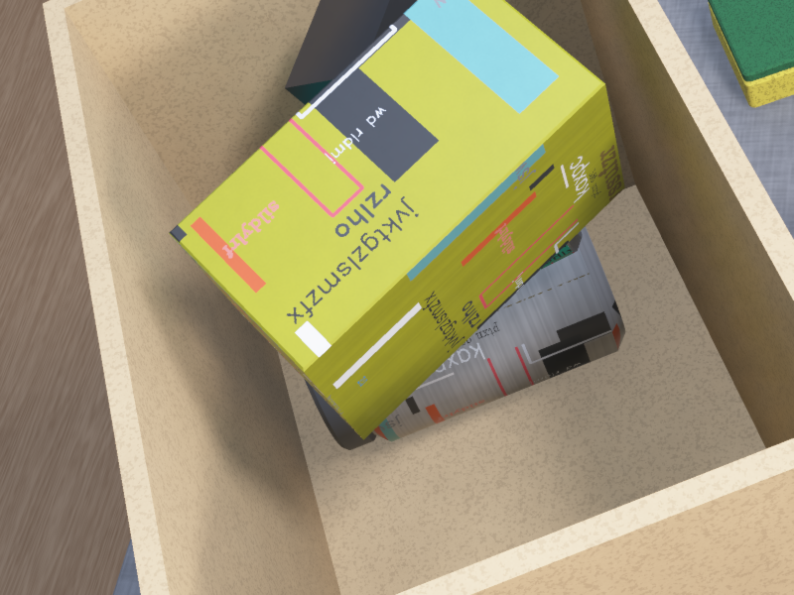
Operator: How far does the point at x=771, y=11 lie from the point of view of this shot? Report lengths in cm. Digits only.
Robot: 76.0
Operator: Please tell me the depth of the box at x=410, y=200 as seen from the camera. Report lengths in cm. Digits only.
Robot: 48.3
Operator: What's the depth to the point at x=70, y=63? Report lengths in cm. Digits only.
Robot: 58.1
Operator: From this vantage point, how far off is the point at x=423, y=343? Report lengths in cm. Digits only.
Robot: 52.3
Operator: Give me the depth of the point at x=103, y=195. Report lengths in cm. Digits only.
Robot: 54.5
Operator: distance camera the point at x=313, y=317
Report lengths in cm. Digits only.
Robot: 47.7
Operator: Give the depth of the point at x=471, y=189 relative to the camera. Report lengths in cm. Digits only.
Robot: 48.1
Operator: Tell me the distance from the viewpoint to the point at x=286, y=465. Report lengths in cm. Digits only.
Robot: 66.9
